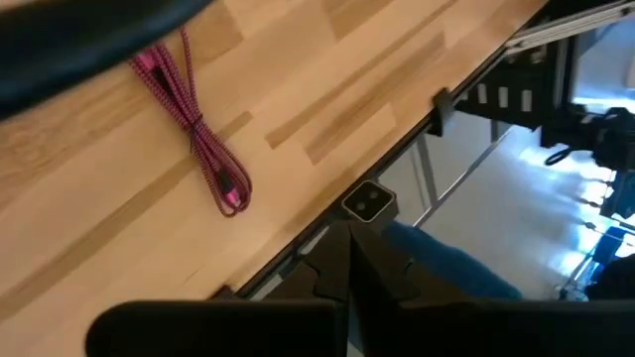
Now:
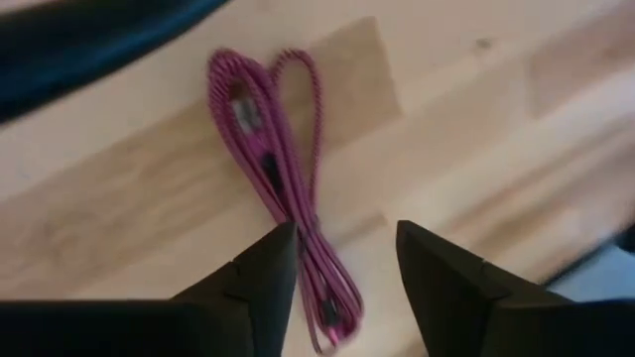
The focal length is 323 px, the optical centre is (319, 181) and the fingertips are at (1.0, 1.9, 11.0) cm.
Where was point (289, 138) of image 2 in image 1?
[168, 57]
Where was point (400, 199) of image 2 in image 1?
[260, 98]
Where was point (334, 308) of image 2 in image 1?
[228, 179]
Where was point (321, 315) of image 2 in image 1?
[220, 185]
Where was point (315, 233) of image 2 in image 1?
[202, 124]
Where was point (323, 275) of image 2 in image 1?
[214, 154]
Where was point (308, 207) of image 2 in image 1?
[192, 105]
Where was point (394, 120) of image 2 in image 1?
[240, 43]
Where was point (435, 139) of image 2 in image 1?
[272, 55]
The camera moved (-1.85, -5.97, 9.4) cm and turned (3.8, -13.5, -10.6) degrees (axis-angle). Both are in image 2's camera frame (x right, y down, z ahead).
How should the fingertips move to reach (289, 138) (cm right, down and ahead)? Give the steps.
Same point in image 1: (168, 57)
Lens distortion: small
Corrected for the turn = (168, 57) rotated by (-3.8, 13.5, 10.6) degrees = (275, 72)
Parallax in y = 72 − 138 = -66 px
Pixels from centre = 72 − 181 = -109 px
Depth = (focal length × move down − pixels from centre × move ahead) ÷ parallax = (323 × (-5.97) − (-109) × 9.4) ÷ (-66) = (-1928.31 − (-1024.6)) ÷ (-66) = -903.71 ÷ (-66) = 13.7 cm
Right of the camera = (x − centre x) × depth ÷ focal length = (289 − 319) × 13.7 ÷ 323 = -1.3 cm
Down from the camera = (y − centre y) × depth ÷ focal length = (138 − 181) × 13.7 ÷ 323 = -1.8 cm
Offset = (right, down, depth) − fingertips = (-1.3, -1.8, 13.7) − (1.0, 1.9, 11.0) = (-2.3, -3.7, 2.7) cm
Would closing now pinch that exact spot? no
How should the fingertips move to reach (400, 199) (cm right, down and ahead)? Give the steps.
Same point in image 1: (260, 98)
Lens distortion: small
Corrected for the turn = (260, 98) rotated by (-3.8, 13.5, 10.6) degrees = (351, 119)
Parallax in y = 119 − 199 = -80 px
Pixels from centre = 119 − 181 = -62 px
Depth = (focal length × move down − pixels from centre × move ahead) ÷ parallax = (323 × (-5.97) − (-62) × 9.4) ÷ (-80) = (-1928.31 − (-582.8)) ÷ (-80) = -1345.51 ÷ (-80) = 16.8 cm
Right of the camera = (x − centre x) × depth ÷ focal length = (400 − 319) × 16.8 ÷ 323 = 4.2 cm
Down from the camera = (y − centre y) × depth ÷ focal length = (199 − 181) × 16.8 ÷ 323 = 0.9 cm
Offset = (right, down, depth) − fingertips = (4.2, 0.9, 16.8) − (1.0, 1.9, 11.0) = (3.2, -1.0, 5.8) cm
Would closing now pinch that exact spot? no
